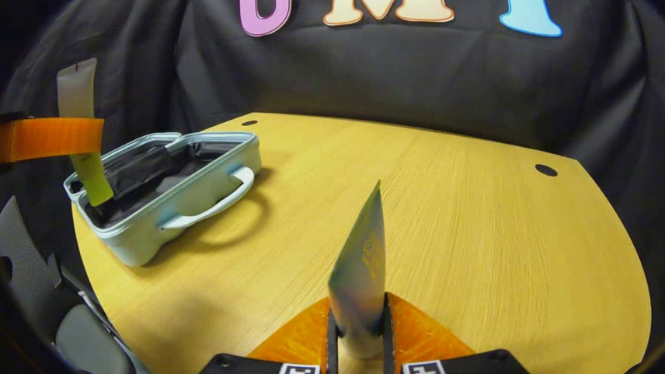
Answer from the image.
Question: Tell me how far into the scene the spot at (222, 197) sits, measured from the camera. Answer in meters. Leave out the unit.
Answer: 0.375

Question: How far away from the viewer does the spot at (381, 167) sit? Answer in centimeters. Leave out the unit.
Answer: 45.7

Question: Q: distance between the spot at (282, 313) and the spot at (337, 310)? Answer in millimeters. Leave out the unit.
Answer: 146

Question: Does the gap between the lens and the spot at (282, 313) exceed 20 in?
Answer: no

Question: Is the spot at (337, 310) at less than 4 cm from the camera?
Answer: no

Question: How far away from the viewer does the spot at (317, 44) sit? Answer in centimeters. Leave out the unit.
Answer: 64.0

